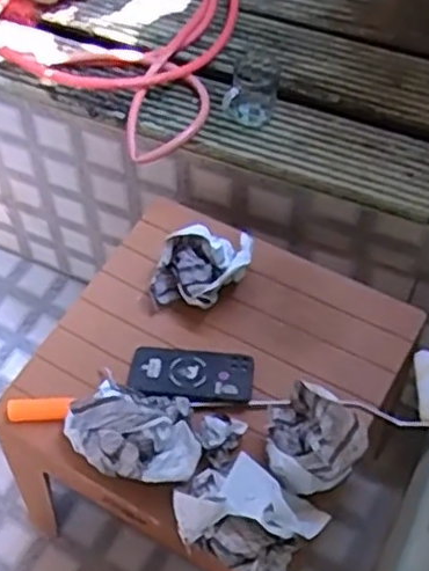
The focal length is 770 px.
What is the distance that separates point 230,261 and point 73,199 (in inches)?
20.65

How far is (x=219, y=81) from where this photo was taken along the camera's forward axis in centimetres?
124.1

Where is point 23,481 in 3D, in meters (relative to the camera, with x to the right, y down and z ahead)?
(-0.343, 0.353, 1.349)

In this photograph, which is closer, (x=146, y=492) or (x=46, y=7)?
(x=146, y=492)

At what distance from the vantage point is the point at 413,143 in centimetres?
122.6

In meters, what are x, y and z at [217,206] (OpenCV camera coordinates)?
(0.003, -0.135, 1.339)

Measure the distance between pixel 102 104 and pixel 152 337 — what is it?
1.341 feet

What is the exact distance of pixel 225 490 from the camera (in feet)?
2.937

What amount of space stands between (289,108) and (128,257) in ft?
1.137

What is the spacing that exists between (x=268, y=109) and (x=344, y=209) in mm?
199

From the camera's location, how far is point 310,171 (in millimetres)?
1194

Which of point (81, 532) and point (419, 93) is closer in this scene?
point (419, 93)

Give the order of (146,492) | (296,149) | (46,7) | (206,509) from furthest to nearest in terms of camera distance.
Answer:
(46,7)
(296,149)
(146,492)
(206,509)

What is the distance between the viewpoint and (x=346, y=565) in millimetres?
1391

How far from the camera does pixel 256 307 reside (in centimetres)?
114.0

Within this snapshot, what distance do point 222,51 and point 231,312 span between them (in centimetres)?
45.0

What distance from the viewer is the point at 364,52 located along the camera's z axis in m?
1.307

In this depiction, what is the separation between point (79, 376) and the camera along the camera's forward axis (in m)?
1.094

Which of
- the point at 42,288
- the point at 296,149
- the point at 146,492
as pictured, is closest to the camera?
the point at 146,492

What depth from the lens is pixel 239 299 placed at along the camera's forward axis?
1162 millimetres

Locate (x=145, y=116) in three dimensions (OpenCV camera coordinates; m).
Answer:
(-0.112, -0.272, 1.249)

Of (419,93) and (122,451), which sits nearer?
(122,451)

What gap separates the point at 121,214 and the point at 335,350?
583 mm
